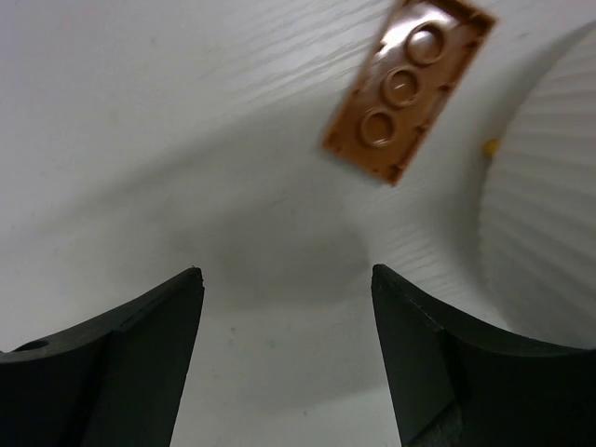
**How far away does the spot at pixel (x=108, y=103) sit from the point where this was shot? Tell me briefly.**
Roughly 14.4 centimetres.

**Camera distance of the spot at pixel (x=116, y=360)? Tell me briefly.**
Looks like 7.9 centimetres.

**Report the depth value at the spot at pixel (x=74, y=299). Tell me briefly.**
Close to 17.0 centimetres.

**Please report the distance between the lens and the spot at pixel (x=192, y=276). Answer in a sentence.**
It's 13.4 centimetres away.

**In this picture, how far from the camera is the spot at pixel (x=485, y=155)? Tell me briefly.**
Roughly 14.6 centimetres.

**Work out how far the spot at pixel (x=243, y=105) is from the camera's viewpoint. Answer in a sentence.**
It's about 14.3 centimetres away.

